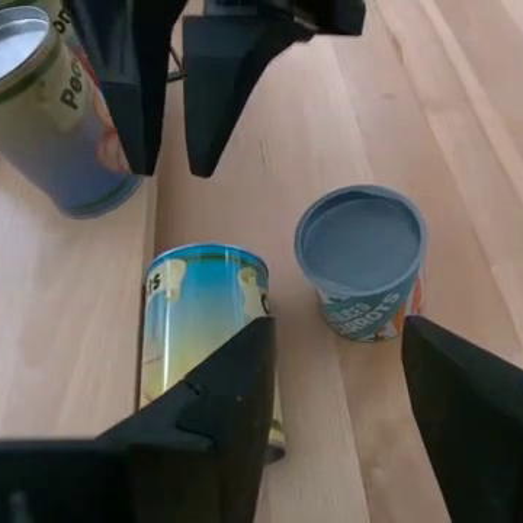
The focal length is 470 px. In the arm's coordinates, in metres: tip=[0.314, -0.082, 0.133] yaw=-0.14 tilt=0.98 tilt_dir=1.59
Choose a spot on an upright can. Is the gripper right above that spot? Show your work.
Upright can: pixel (358, 262)
Going straight down, the gripper lands at: (393, 465)
Gap right in the image ≈ -0.005 m
Gap up in the image ≈ 0.084 m
Image right, in the arm's axes = (cos(yaw), sin(yaw)) = (cos(-0.14), sin(-0.14)) = (0.990, -0.140)
Image up, in the arm's axes = (-sin(yaw), cos(yaw)) = (0.140, 0.990)
Move = gap right · image right + gap up · image up = -0.005 · (0.990, -0.140) + 0.084 · (0.140, 0.990) = (0.007, 0.084) m
Goal = tip + move = (0.314, -0.082) + (0.007, 0.084) = (0.321, 0.002) m
Distance to move = √(0.007² + 0.084²) = 0.084 m
Lined up (within 0.02 m)? 0.084 ≥ 0.02, so no
